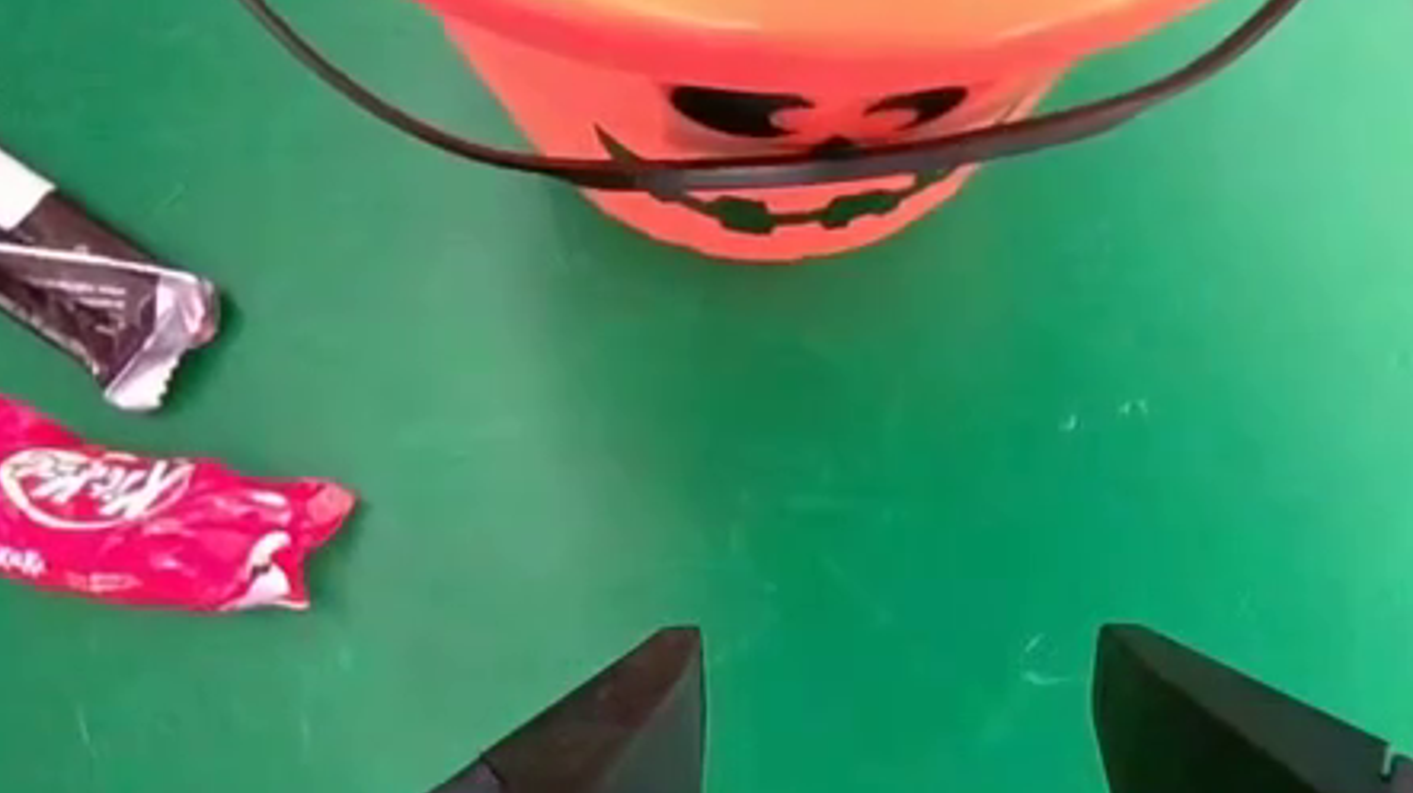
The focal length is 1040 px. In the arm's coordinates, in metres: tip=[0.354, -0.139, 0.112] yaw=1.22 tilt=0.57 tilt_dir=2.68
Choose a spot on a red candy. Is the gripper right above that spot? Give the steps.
Red candy: at (100, 506)
Where the gripper would land: (835, 686)
Offset right in the image ~ -0.138 m
Offset up in the image ~ 0.031 m
Image right, in the arm's axes = (cos(yaw), sin(yaw)) = (cos(1.22), sin(1.22)) = (0.344, 0.939)
Image up, in the arm's axes = (-sin(yaw), cos(yaw)) = (-0.939, 0.344)
Move = offset right * image right + offset up * image up = -0.138 * (0.344, 0.939) + 0.031 * (-0.939, 0.344) = (-0.077, -0.119) m
Target = tip + move = (0.354, -0.139) + (-0.077, -0.119) = (0.277, -0.258) m
Length of the move = sqrt((-0.077)**2 + (-0.119)**2) = 0.142 m
Lined up (within 0.02 m)? 0.142 >= 0.02, so no
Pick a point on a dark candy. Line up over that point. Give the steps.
Dark candy: at (17, 251)
Where the gripper would land: (835, 686)
Offset right in the image ~ -0.166 m
Offset up in the image ~ 0.085 m
Image right, in the arm's axes = (cos(yaw), sin(yaw)) = (cos(1.22), sin(1.22)) = (0.344, 0.939)
Image up, in the arm's axes = (-sin(yaw), cos(yaw)) = (-0.939, 0.344)
Move = offset right * image right + offset up * image up = -0.166 * (0.344, 0.939) + 0.085 * (-0.939, 0.344) = (-0.137, -0.127) m
Target = tip + move = (0.354, -0.139) + (-0.137, -0.127) = (0.217, -0.266) m
Length of the move = sqrt((-0.137)**2 + (-0.127)**2) = 0.187 m
Lined up to begin with (within 0.02 m)? 0.187 >= 0.02, so no
